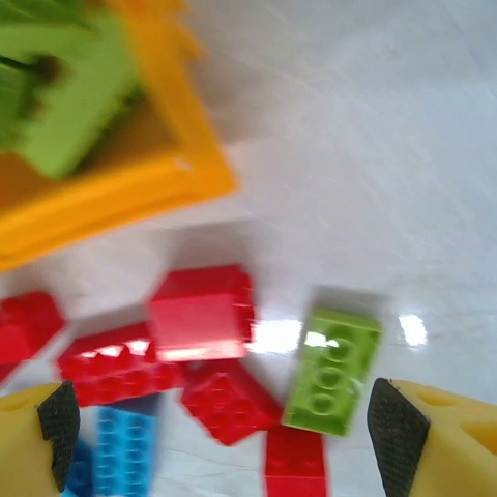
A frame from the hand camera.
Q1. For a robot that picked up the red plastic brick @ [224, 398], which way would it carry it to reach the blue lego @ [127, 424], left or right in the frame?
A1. left

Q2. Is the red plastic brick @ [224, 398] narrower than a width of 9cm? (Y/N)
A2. Y

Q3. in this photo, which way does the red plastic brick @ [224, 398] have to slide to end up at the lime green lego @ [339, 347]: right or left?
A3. right

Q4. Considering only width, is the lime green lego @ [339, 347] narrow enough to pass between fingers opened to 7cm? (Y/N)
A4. Y

